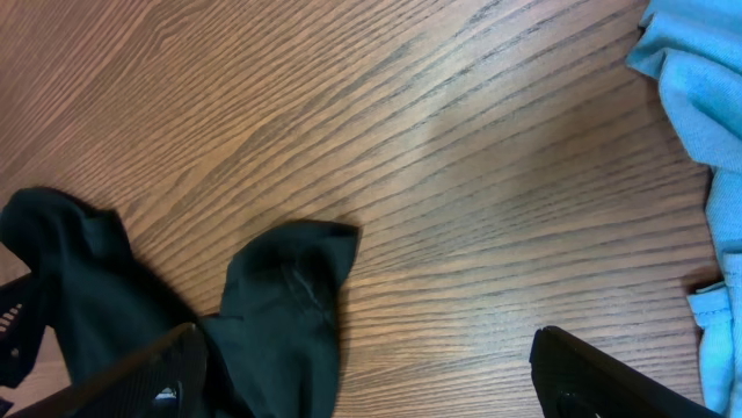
Where should a robot be, left or right of the cloth at pixel (686, 52), to push it away from the side edge of the picture it's nearest?
A. right
B. left
Answer:
A
If you counted objects on each side of the photo's vertical midline, which side's count, left or right, would leave out the cloth at pixel (686, 52)?
A. right
B. left
Answer:
B
